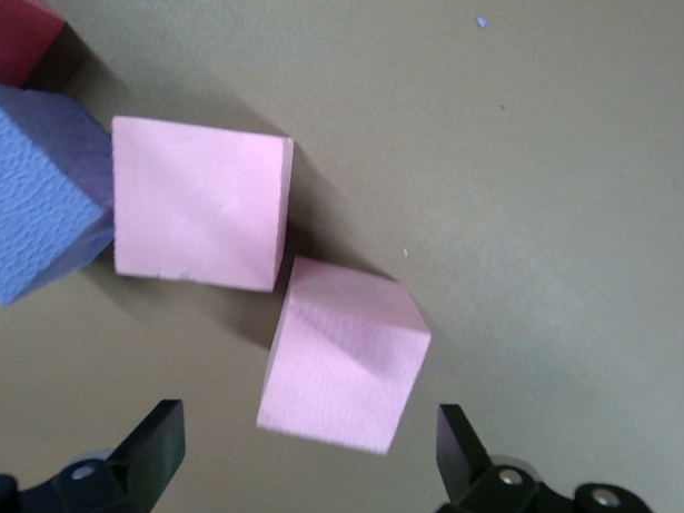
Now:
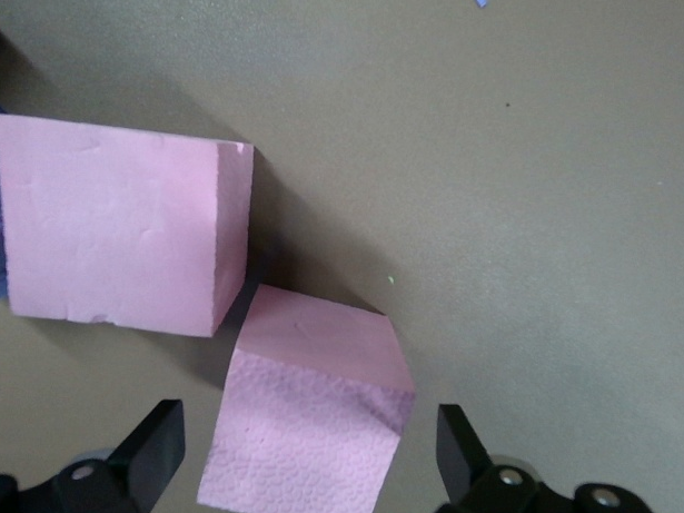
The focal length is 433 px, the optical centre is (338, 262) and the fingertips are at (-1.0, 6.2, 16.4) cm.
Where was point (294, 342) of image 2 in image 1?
[333, 296]
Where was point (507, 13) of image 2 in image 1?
[503, 32]
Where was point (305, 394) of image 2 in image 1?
[345, 335]
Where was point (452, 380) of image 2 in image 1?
[455, 337]
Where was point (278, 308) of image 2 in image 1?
[316, 273]
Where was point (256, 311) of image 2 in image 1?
[300, 274]
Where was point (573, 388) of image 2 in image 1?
[556, 345]
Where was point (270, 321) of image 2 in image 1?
[312, 281]
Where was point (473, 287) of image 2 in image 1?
[473, 258]
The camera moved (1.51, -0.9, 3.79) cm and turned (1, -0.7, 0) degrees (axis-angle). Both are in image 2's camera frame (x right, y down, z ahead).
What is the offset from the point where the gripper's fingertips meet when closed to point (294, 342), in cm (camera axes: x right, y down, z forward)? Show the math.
In image 1: (333, 296)
Lens distortion: small
With the camera's turn undone = (333, 296) rotated by (-1, 0.7, 0) degrees = (338, 304)
Disparity in x = 338 - 294 = 44 px
Pixels from centre = 338 - 338 = 0 px
Depth = (focal length × move right - pixels from centre × move ahead) / disparity = (433 × 1.51 - 0 × 3.79) / 44 = (653.83 - 0) / 44 = 653.83 / 44 = 14.9 cm
Right of the camera = (x - centre x) × depth / focal length = (294 - 338) × 14.9 / 433 = -1.5 cm
Down from the camera = (y - centre y) × depth / focal length = (342 - 262) × 14.9 / 433 = 2.8 cm
Offset = (right, down, depth) - fingertips = (-1.5, 2.8, 14.9) - (-1.0, 6.2, 16.4) = (-0.5, -3.4, -1.5) cm
Between the fingers? no
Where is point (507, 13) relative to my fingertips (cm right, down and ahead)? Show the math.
In image 1: (503, 32)
Lens distortion: small
With the camera's turn undone = (503, 32) rotated by (-1, 0.7, 0) degrees = (508, 41)
Disparity in y = 41 - 13 = 28 px
Pixels from centre = 41 - 262 = -221 px
Depth = (focal length × move down - pixels from centre × move ahead) / disparity = (433 × (-0.9) - (-221) × 3.79) / 28 = (-389.7 - (-837.59)) / 28 = 447.89 / 28 = 16.0 cm
Right of the camera = (x - centre x) × depth / focal length = (507 - 338) × 16.0 / 433 = 6.2 cm
Down from the camera = (y - centre y) × depth / focal length = (13 - 262) × 16.0 / 433 = -9.2 cm
Offset = (right, down, depth) - fingertips = (6.2, -9.2, 16.0) - (-1.0, 6.2, 16.4) = (7.2, -15.4, -0.4) cm
Between the fingers? no
